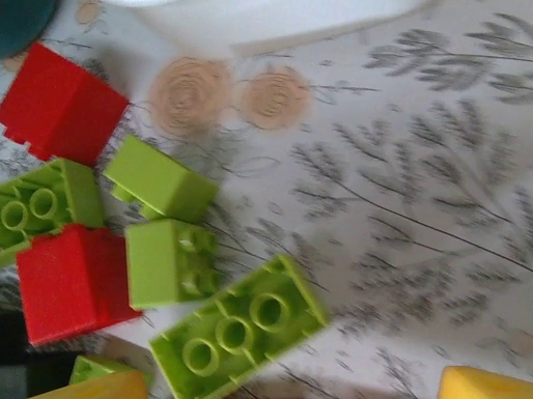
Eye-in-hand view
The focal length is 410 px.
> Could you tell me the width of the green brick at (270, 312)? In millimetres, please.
A gripper closing on the green brick at (270, 312) needs an opening of about 31 mm.
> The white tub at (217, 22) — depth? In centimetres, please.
The range from the camera to the white tub at (217, 22) is 14.1 cm.
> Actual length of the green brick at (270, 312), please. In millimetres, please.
Measured along its longest side, the green brick at (270, 312) is about 66 mm.
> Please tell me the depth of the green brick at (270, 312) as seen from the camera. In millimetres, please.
The green brick at (270, 312) is at a depth of 152 mm.
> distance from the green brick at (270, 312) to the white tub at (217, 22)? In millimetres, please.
The Euclidean distance from the green brick at (270, 312) to the white tub at (217, 22) measures 106 mm.
